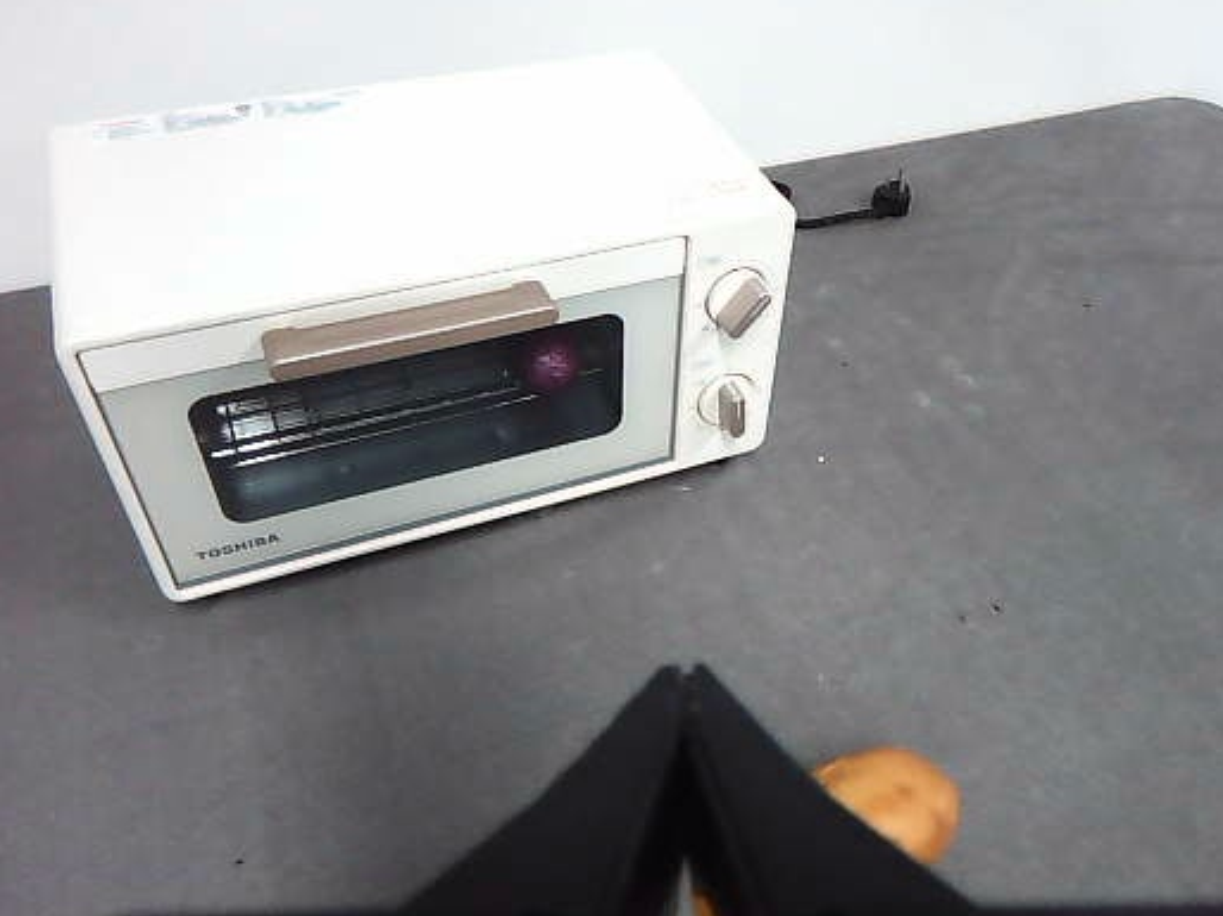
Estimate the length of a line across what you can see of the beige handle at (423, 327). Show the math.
Physical size ≈ 13.3 cm
Edge pixels: (267, 357), (555, 302)
Size in pixels = √((555 - 267)² + (357 - 302)²) = 293 px
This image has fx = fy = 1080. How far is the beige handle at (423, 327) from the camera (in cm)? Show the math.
Distance from the camera = focal length × physical size / size in pixels = 1080 × 13.3 / 293 = 49.0 cm
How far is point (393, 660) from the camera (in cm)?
61.1
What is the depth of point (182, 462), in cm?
53.1
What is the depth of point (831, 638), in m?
0.630
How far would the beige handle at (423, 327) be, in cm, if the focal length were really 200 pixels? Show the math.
Distance from the camera = focal length × physical size / size in pixels = 200 × 13.3 / 293 = 9.1 cm
